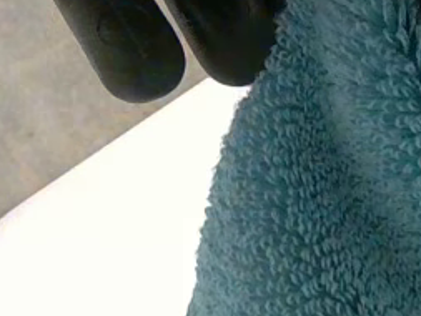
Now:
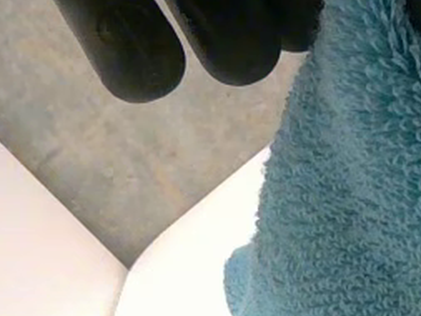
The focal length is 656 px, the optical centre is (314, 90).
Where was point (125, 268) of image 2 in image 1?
out of view
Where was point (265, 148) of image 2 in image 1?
[121, 136]
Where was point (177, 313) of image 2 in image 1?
[17, 285]
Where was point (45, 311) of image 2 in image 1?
out of view
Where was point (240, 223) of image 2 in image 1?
[87, 205]
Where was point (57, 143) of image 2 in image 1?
out of view
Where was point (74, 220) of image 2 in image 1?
out of view
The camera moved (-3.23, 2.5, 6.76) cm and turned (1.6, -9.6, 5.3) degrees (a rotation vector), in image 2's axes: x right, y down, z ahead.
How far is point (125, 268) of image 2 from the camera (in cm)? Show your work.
Same point in image 1: out of view, so can't triangulate
Depth ≈ 67.3 cm
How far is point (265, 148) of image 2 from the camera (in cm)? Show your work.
Same point in image 1: (121, 136)
Lens distortion: small
With the camera's turn undone = (121, 136) rotated by (-1.6, 9.6, -5.3) degrees = (241, 165)
Shift in x = 241 − 265 = -24 px
Pixels from centre = 241 − 314 = -73 px
Depth = (focal length × move right − pixels from centre × move ahead) / shift = (656 × (-3.23) − (-73) × 6.76) / (-24) = (-2118.88 − (-493.48)) / (-24) = -1625.4 / (-24) = 67.7 cm
